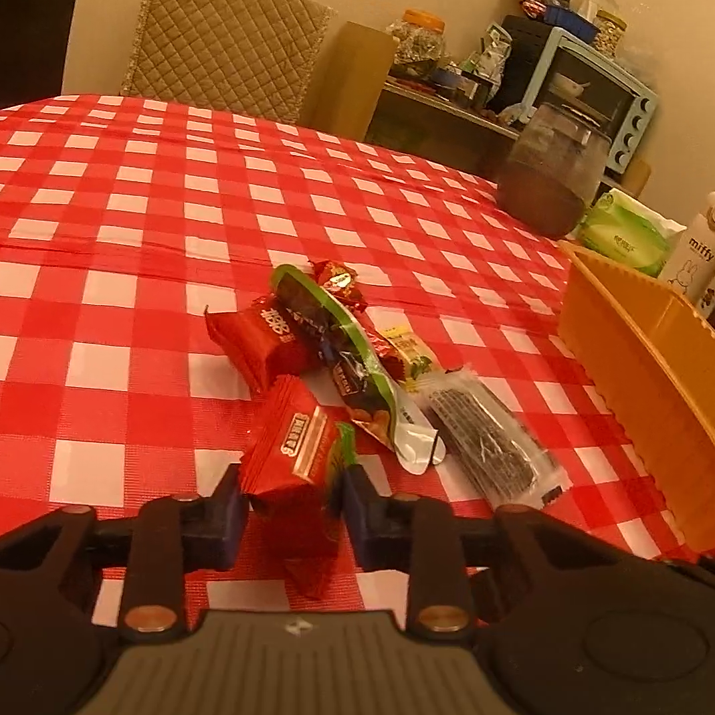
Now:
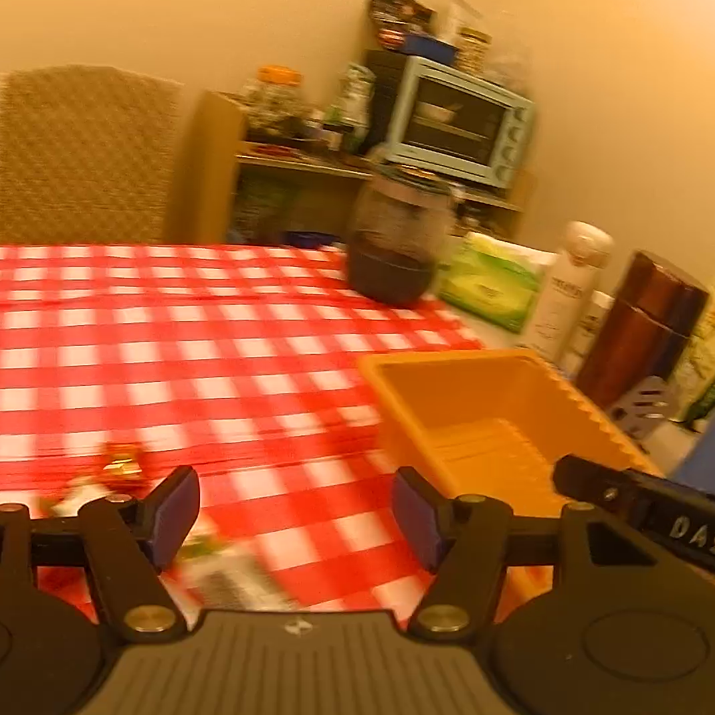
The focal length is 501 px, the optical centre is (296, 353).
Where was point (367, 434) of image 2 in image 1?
[547, 321]
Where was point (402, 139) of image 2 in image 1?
[534, 103]
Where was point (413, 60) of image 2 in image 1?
[555, 30]
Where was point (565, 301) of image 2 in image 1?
[698, 261]
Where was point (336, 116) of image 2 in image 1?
[473, 70]
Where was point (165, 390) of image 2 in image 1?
[357, 238]
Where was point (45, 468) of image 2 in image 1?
[243, 272]
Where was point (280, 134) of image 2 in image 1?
[419, 76]
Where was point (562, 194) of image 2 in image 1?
[675, 189]
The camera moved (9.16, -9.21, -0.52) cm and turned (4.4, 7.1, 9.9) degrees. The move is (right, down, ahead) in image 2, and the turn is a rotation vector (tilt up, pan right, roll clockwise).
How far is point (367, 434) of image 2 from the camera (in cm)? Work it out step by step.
Match in image 1: (547, 321)
Lens distortion: too large to triangulate
Depth ≈ 39.8 cm
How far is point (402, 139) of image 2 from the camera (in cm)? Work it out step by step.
Match in image 1: (534, 103)
Lens distortion: too large to triangulate
Depth ≈ 117.6 cm
